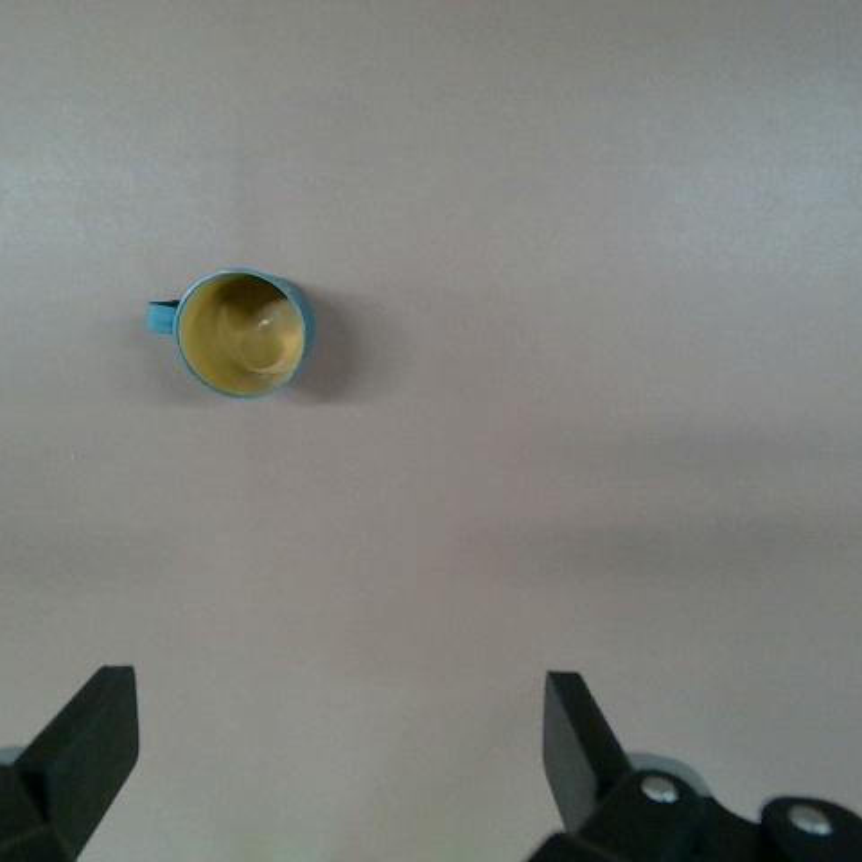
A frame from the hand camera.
Which one is less far from the gripper tips: the cup near x=241, y=327 or the handle near x=162, y=313?
handle
